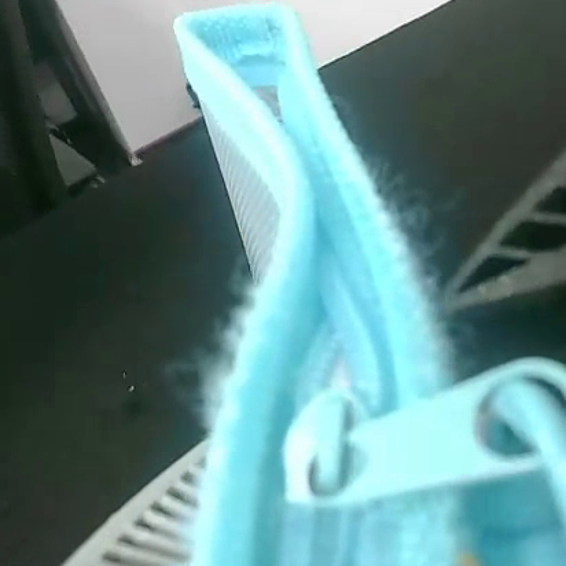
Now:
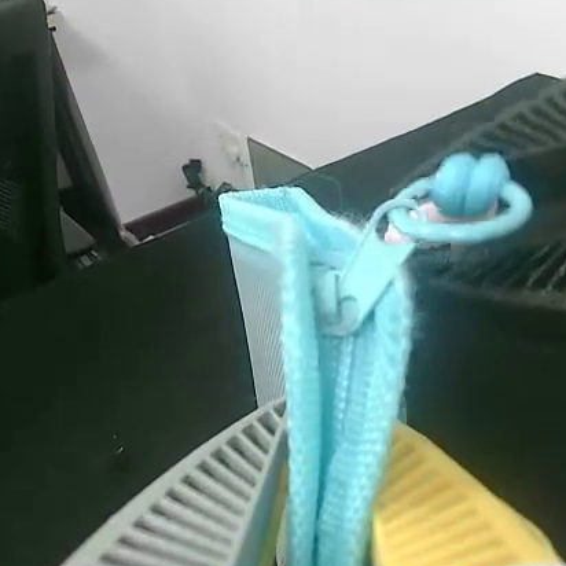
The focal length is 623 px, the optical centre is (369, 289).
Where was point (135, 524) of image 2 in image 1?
on the gripper
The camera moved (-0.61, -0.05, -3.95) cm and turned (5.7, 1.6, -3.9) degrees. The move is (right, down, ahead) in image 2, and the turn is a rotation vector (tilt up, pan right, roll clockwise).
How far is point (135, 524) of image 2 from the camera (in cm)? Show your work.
Match in image 1: it moves with the camera, so can't triangulate
Depth ≈ 8.9 cm
